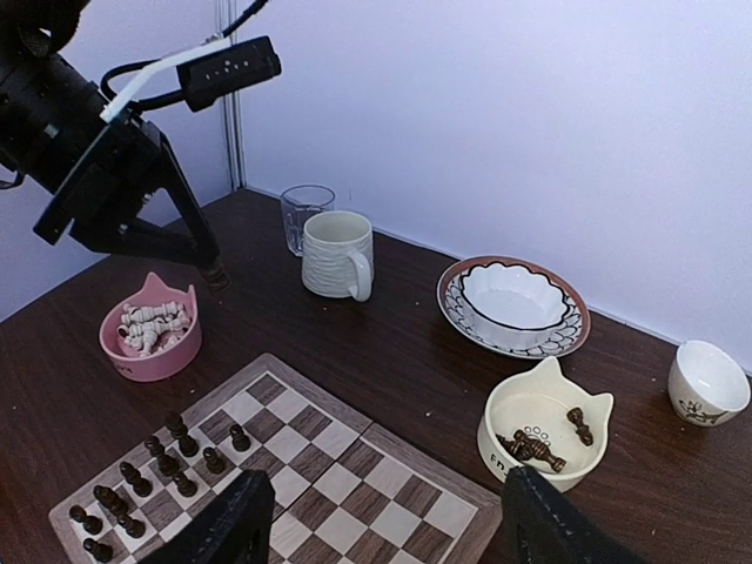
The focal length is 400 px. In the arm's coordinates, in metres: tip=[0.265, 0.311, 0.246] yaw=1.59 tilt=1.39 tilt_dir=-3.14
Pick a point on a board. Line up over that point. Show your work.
Board: pixel (361, 498)
Where the gripper would land: below the picture
Error right in the picture ≈ -0.012 m
Error up in the picture ≈ 0.092 m
Picture right, in the arm's axes = (cos(yaw), sin(yaw)) = (cos(1.59), sin(1.59)) = (-0.019, 1.000)
Picture up, in the arm's axes = (-sin(yaw), cos(yaw)) = (-1.000, -0.019)
Move = error right × picture right + error up × picture up = -0.012 × (-0.019, 1.000) + 0.092 × (-1.000, -0.019) = (-0.092, -0.014) m
New position = tip + move = (0.265, 0.311) + (-0.092, -0.014) = (0.173, 0.297) m
Length of the move = √((-0.092)² + (-0.014)²) = 0.093 m
Lined up already (within 0.02 m)? 0.093 ≥ 0.02, so no
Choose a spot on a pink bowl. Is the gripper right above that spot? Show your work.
Pink bowl: pixel (158, 367)
Where the gripper would land: below the picture
Error right in the picture ≈ -0.239 m
Error up in the picture ≈ 0.217 m
Picture right, in the arm's axes = (cos(yaw), sin(yaw)) = (cos(1.59), sin(1.59)) = (-0.019, 1.000)
Picture up, in the arm's axes = (-sin(yaw), cos(yaw)) = (-1.000, -0.019)
Move = error right × picture right + error up × picture up = -0.239 × (-0.019, 1.000) + 0.217 × (-1.000, -0.019) = (-0.212, -0.243) m
New position = tip + move = (0.265, 0.311) + (-0.212, -0.243) = (0.053, 0.068) m
Length of the move = √((-0.212)² + (-0.243)²) = 0.322 m
Lined up (within 0.02 m)? 0.322 ≥ 0.02, so no
